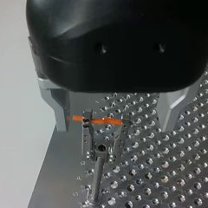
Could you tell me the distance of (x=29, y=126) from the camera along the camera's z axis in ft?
1.21

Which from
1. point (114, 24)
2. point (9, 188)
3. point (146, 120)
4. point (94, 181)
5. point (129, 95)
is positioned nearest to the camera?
point (114, 24)

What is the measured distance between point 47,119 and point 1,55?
16.8cm

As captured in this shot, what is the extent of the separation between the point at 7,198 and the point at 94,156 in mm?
154

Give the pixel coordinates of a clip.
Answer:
(102, 134)

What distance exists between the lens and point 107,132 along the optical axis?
360mm

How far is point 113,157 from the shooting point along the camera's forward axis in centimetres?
21.4

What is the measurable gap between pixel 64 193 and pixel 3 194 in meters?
0.07

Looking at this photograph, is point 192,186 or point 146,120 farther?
point 146,120

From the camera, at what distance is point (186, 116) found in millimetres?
387

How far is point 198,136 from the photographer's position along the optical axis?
36.7 cm

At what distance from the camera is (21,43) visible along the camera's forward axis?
1.605 feet

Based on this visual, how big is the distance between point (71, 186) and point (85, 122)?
161mm

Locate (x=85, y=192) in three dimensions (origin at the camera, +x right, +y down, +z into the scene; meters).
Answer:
(-0.022, 0.105, 0.307)

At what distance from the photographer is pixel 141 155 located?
34.3 cm

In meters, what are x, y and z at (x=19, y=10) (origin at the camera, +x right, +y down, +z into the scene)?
(-0.180, -0.198, 0.563)

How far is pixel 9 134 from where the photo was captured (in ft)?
1.18

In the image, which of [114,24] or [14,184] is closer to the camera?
[114,24]
